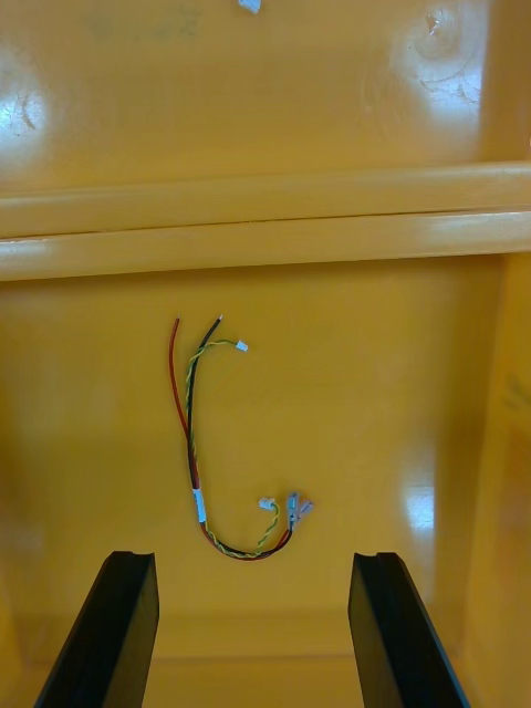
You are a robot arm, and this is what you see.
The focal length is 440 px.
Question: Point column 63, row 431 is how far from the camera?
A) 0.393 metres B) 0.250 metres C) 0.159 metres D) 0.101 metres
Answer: B

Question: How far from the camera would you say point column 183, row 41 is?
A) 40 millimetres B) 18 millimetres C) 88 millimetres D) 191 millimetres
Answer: D

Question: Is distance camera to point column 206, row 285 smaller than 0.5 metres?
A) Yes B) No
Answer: A

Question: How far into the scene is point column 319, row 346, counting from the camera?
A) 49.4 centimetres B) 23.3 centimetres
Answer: B

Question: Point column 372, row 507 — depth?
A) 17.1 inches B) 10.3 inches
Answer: B

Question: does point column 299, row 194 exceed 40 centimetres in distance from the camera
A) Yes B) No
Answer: B

